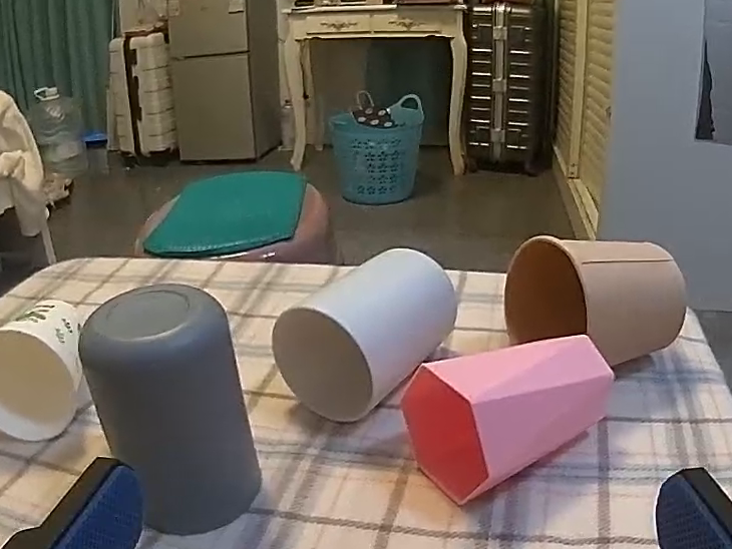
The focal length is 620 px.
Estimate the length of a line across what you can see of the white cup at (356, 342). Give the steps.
Physical span ~ 11.5 cm
Edge pixels: (288, 388), (451, 279)
Apparent span = sqrt((451 - 288)**2 + (388 - 279)**2) = 196 px
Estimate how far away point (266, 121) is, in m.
2.82
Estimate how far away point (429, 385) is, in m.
0.28
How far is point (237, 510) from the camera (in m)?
0.27
